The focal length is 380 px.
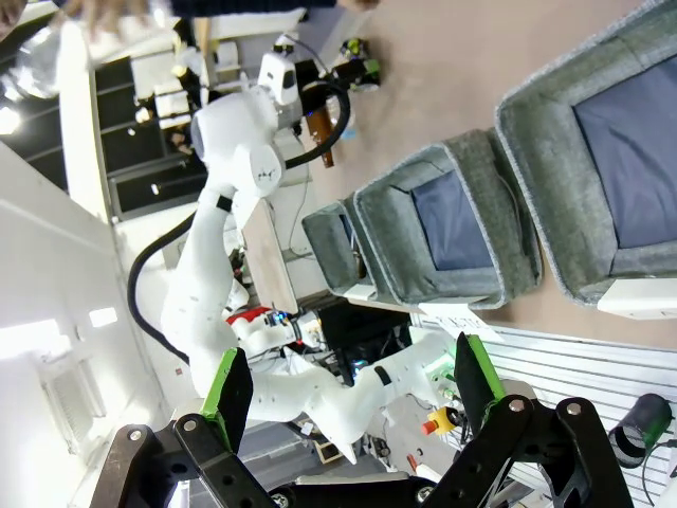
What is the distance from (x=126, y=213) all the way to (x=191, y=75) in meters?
2.592

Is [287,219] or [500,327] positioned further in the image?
[287,219]

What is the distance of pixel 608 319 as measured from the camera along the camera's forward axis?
0.379m

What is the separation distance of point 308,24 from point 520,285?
9.639 feet

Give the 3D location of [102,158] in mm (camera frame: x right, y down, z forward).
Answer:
(-3252, -1418, 4478)

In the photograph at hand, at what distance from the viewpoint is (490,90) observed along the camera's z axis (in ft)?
1.487

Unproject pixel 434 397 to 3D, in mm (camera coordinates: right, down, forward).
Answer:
(260, 368, 978)

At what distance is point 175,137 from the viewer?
4899mm

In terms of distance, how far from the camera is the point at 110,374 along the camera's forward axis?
131.68 inches

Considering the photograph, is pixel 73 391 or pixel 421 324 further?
pixel 73 391

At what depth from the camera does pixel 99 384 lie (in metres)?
2.955

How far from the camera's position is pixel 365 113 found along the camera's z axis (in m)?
0.768

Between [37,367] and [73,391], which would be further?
[73,391]

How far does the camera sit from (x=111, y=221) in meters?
4.859

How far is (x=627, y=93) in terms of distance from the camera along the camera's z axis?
275mm

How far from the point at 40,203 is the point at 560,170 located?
160.72 inches

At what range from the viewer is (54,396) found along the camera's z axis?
204.5cm

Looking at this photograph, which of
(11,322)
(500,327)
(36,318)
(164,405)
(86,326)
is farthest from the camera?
(164,405)

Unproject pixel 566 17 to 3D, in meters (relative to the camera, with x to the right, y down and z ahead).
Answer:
(0.248, -0.265, 0.305)

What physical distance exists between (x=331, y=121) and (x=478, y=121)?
19.49 inches

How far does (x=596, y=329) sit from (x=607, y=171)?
19.7 centimetres

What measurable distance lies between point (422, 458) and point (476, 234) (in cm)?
277.4

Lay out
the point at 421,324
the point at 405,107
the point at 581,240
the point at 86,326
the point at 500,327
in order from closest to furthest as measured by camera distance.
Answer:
1. the point at 581,240
2. the point at 500,327
3. the point at 405,107
4. the point at 421,324
5. the point at 86,326
